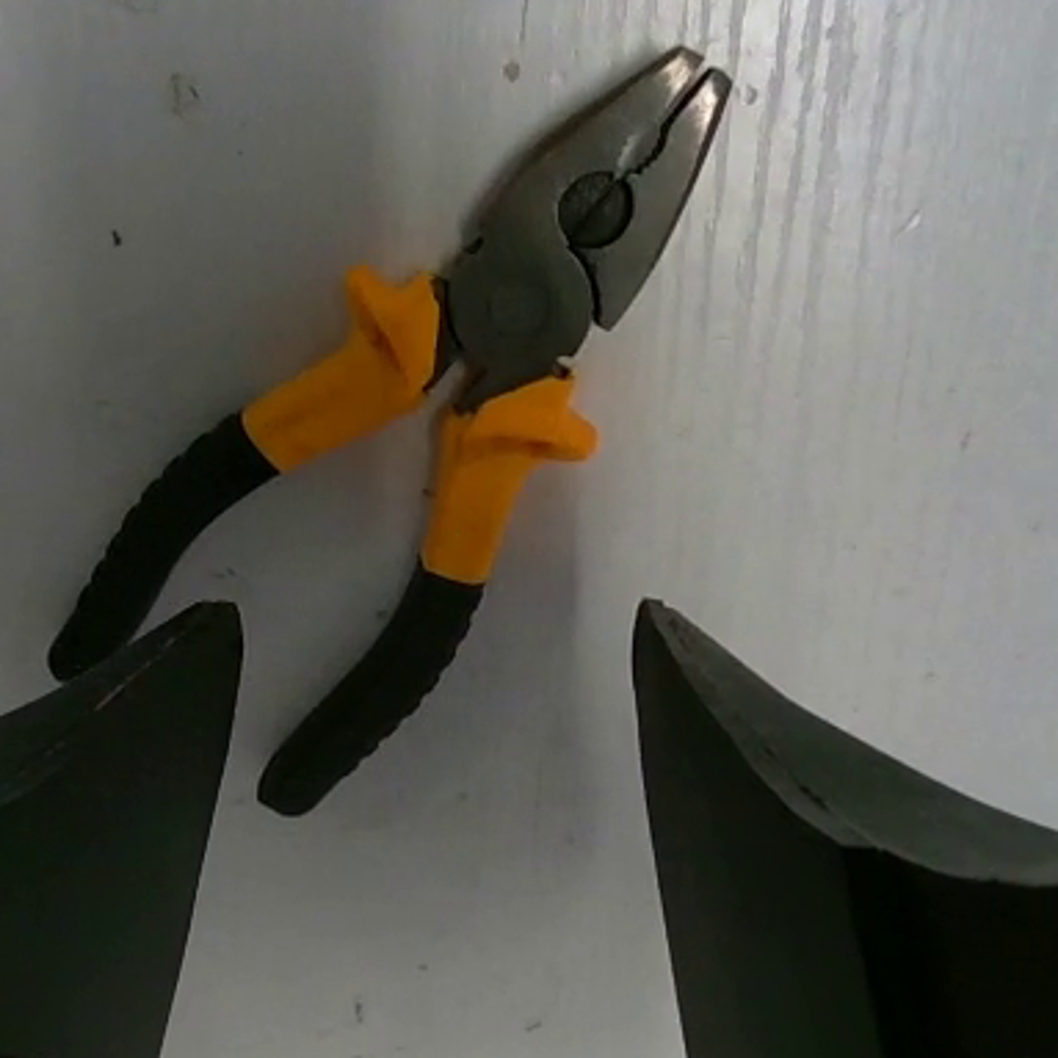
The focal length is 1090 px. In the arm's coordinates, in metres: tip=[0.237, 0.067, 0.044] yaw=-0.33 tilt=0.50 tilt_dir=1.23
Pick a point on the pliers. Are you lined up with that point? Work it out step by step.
Pliers: at (567, 241)
Spot straight below the gripper: (438, 560)
Offset right in the picture ≈ 0.018 m
Offset up in the picture ≈ 0.049 m
Picture right, in the arm's axes = (cos(yaw), sin(yaw)) = (cos(-0.33), sin(-0.33)) = (0.946, -0.324)
Picture up, in the arm's axes = (-sin(yaw), cos(yaw)) = (0.324, 0.946)
Move = offset right × picture right + offset up × picture up = 0.018 × (0.946, -0.324) + 0.049 × (0.324, 0.946) = (0.033, 0.041) m
New position = tip + move = (0.237, 0.067) + (0.033, 0.041) = (0.270, 0.108) m
Length of the move = √(0.033² + 0.041²) = 0.053 m
Lined up (within 0.02 m)? 0.053 ≥ 0.02, so no
